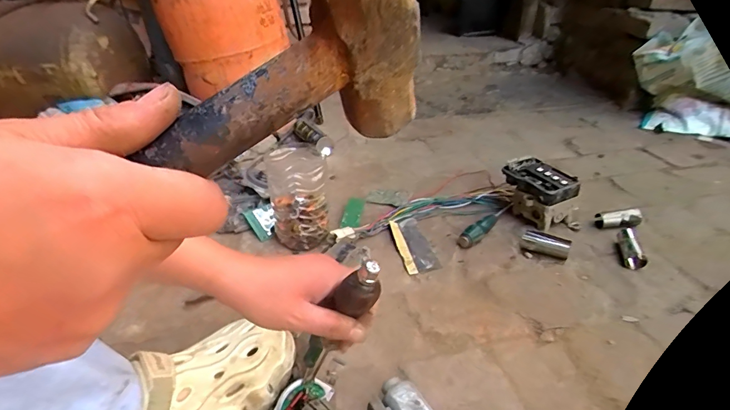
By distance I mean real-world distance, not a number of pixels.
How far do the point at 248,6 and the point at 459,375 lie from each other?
3.143 ft

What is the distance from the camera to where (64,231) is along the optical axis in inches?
4.69

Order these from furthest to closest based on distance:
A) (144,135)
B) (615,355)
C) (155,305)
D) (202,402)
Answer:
(155,305) > (615,355) > (202,402) > (144,135)

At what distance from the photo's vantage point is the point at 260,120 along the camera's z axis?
16.3 centimetres

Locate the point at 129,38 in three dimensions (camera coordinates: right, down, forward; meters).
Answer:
(-0.625, -0.443, 1.099)

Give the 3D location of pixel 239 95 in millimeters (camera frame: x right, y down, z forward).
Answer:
(-49, -43, 160)

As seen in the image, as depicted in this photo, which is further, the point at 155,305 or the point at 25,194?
the point at 155,305

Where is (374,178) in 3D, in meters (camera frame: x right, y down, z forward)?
(0.023, -0.065, 0.991)

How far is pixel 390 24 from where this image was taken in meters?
0.160

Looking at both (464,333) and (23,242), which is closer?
(23,242)

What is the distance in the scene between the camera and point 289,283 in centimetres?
32.0

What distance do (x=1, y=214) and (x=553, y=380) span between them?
543 mm

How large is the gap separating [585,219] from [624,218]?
6.2 cm

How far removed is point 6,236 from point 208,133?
0.069 m

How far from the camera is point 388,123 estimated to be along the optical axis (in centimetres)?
20.7

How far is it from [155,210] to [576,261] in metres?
0.662

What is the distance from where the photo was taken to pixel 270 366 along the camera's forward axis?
1.459 feet

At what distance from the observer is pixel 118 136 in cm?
14.5

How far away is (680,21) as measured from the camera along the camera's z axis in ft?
3.047

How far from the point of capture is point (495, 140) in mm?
1062

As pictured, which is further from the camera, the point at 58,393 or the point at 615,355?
the point at 615,355

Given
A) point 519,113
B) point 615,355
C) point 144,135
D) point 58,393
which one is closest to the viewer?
point 144,135

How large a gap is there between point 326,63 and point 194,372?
1.232 feet
